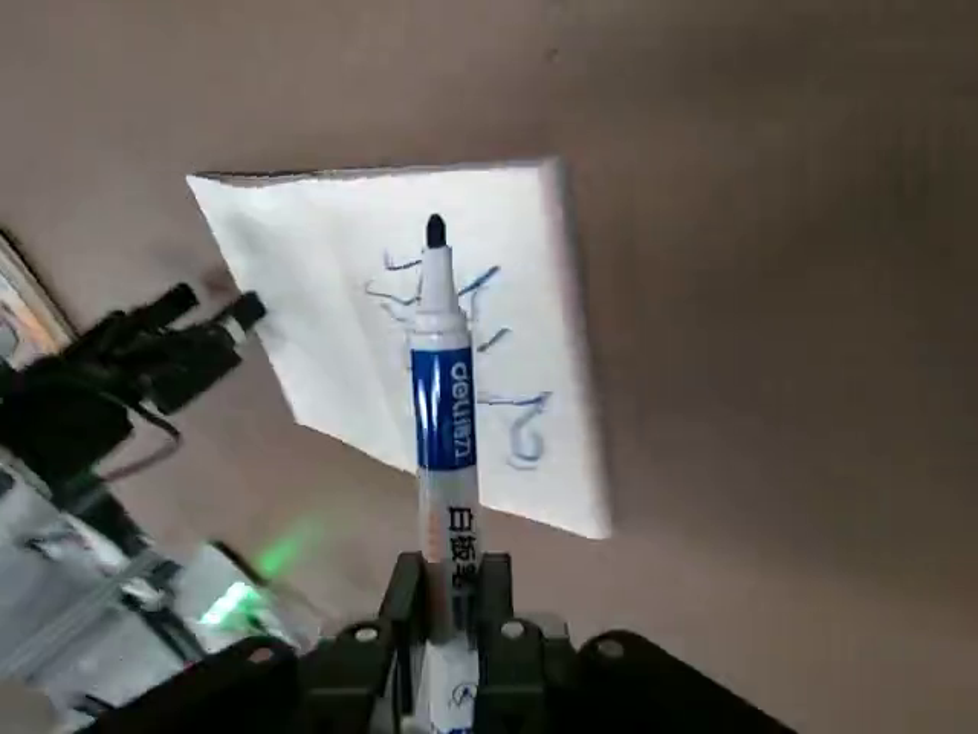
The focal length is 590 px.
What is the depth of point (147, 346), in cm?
38.1
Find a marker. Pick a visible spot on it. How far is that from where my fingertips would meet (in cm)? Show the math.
Where the fingertips would meet: at (458, 577), depth ≈ 15.6 cm
Marker: at (443, 383), depth ≈ 12.9 cm
Ahead = object depth - fingertip depth = 12.9 - 15.6 = -2.7 cm
Right of the fingertips ≈ -0.2 cm
Down from the fingertips ≈ -5.2 cm
Total distance = √(ahead² + right² + down²) = √((-2.7)² + (-0.2)² + (-5.2)²) = 5.9 cm
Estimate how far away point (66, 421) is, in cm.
36.0
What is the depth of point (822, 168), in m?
0.180
